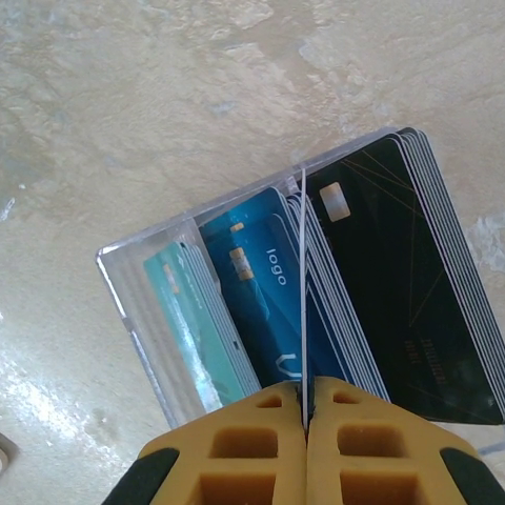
Input: Give me the side offset to the teal credit card at (226,389), measured from the fingertips. Tell me briefly.
Output: Close to 1.1 in to the left.
Input: how far ahead along the gripper direction is the teal credit card at (226,389)
Tell me briefly.
Output: Something like 1.3 in.
